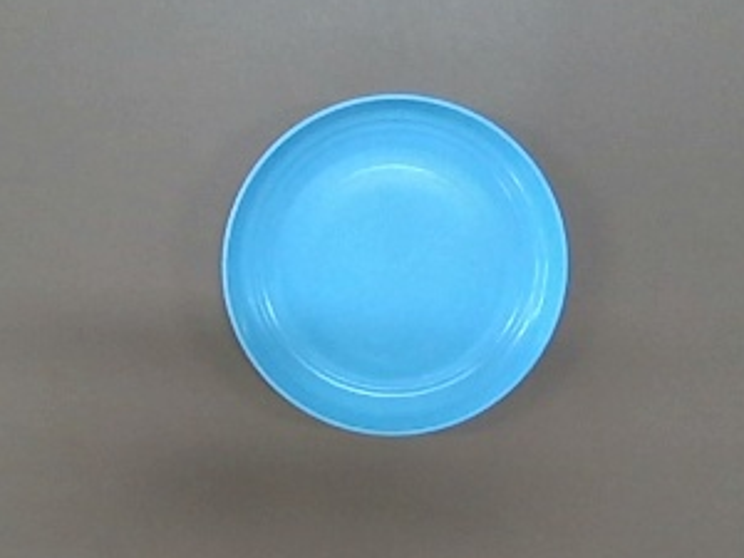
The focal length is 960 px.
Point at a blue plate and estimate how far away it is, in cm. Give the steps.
Location: (395, 254)
Edges: (224, 265), (566, 265)
Apparent size = 566 - 224 = 342 px
Real size ~ 19.5 cm
Depth = focal length * real size / apparent size = 960 * 19.5 / 342 = 54.7 cm
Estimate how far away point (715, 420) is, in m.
0.592
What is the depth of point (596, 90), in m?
0.550
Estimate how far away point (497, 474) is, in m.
0.603
